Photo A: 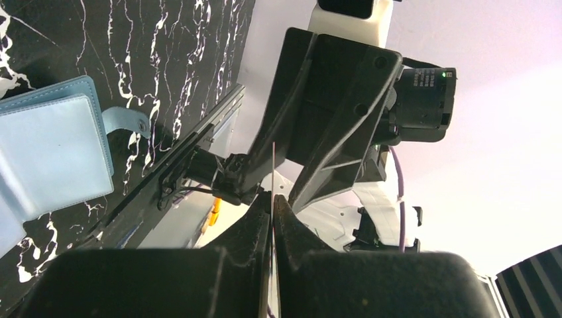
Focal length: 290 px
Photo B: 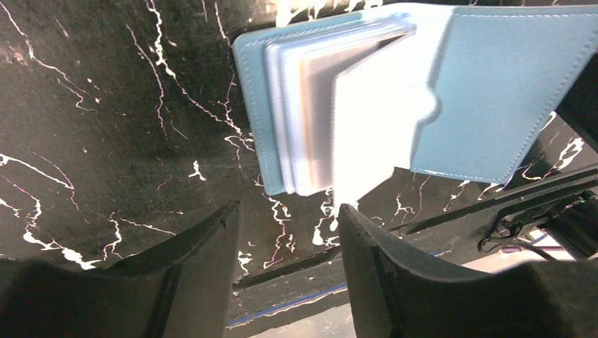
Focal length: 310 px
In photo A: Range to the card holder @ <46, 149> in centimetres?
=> 19.2 centimeters
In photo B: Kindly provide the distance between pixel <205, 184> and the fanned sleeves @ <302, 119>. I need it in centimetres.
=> 7.2 centimeters
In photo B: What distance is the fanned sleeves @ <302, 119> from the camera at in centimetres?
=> 15.1 centimeters
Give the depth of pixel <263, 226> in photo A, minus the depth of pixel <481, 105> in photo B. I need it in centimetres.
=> -6.2 centimeters
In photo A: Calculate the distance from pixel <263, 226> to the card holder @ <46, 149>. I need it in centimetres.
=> 18.2 centimeters
